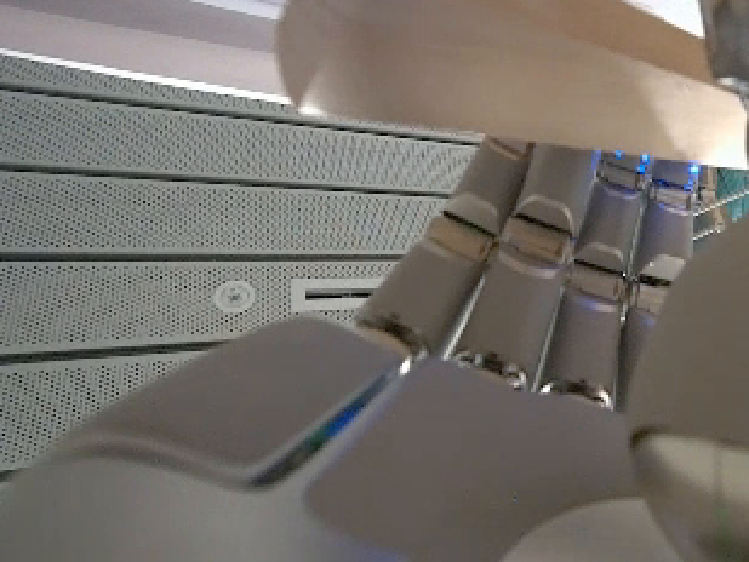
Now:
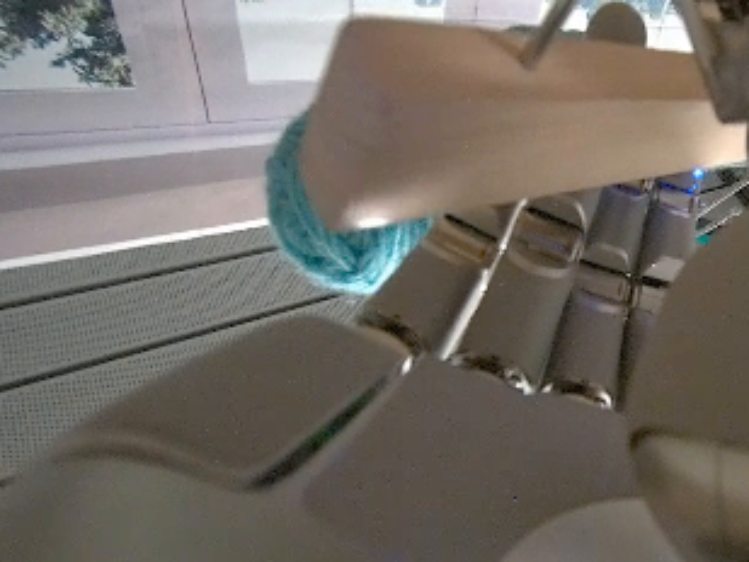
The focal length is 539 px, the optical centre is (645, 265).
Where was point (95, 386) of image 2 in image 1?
[182, 200]
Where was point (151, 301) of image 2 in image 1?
[248, 141]
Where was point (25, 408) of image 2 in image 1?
[122, 198]
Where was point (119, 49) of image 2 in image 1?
out of view
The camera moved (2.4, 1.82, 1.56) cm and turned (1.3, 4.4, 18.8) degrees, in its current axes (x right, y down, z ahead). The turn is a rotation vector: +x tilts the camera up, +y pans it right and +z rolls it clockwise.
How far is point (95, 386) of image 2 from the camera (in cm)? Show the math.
Match in image 1: (182, 200)
Lens distortion: small, but non-square pixels can throw off triangulation
Depth ≈ 114.8 cm
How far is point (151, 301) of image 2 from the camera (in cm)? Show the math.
Match in image 1: (248, 141)
Lens distortion: small, but non-square pixels can throw off triangulation
Depth ≈ 129.8 cm
